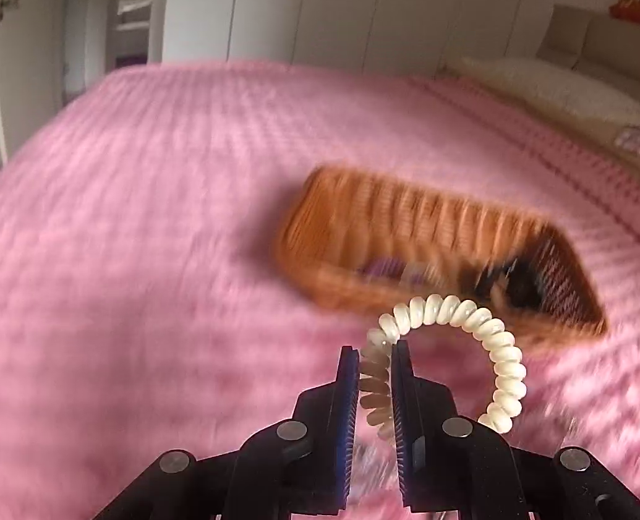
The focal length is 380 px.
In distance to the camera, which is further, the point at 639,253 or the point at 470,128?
the point at 470,128

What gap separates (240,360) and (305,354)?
49 mm

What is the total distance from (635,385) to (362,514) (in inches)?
11.80

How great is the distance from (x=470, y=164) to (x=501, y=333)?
623 mm

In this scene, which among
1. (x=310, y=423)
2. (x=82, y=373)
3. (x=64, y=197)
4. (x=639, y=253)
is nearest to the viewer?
(x=310, y=423)

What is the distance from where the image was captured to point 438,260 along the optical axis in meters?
0.38

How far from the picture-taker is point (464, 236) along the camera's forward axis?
0.40 m

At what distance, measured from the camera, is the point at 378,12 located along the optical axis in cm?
175.8

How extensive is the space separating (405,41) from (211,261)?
2077mm

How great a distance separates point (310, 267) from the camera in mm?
267

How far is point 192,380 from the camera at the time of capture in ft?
0.80

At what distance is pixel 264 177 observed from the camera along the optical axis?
49.0 centimetres

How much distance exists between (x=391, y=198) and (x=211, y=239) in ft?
0.63

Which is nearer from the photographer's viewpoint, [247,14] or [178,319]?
[178,319]

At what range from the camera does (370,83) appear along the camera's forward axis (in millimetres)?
1134

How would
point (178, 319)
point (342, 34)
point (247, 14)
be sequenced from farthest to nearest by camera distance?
1. point (342, 34)
2. point (247, 14)
3. point (178, 319)

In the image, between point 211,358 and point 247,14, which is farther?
point 247,14

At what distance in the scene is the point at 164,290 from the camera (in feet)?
1.01

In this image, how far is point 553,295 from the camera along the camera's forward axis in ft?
1.09

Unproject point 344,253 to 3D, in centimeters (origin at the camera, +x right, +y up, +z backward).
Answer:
(2.3, 0.6, -37.0)

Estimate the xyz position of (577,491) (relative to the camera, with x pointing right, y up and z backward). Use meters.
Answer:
(0.045, -0.043, -0.047)

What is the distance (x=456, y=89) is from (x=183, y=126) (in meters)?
1.01

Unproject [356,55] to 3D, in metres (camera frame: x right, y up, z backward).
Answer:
(0.171, 1.142, -1.911)
